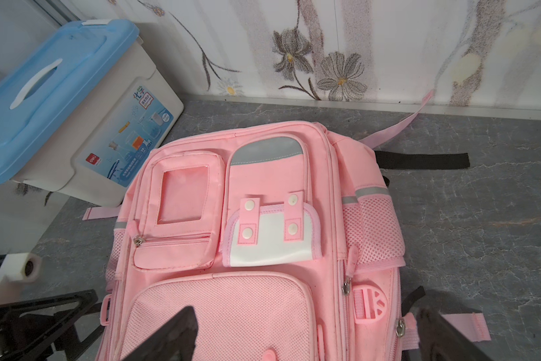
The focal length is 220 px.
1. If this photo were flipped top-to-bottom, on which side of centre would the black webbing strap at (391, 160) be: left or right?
Right
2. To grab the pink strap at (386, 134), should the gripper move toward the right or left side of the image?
Right
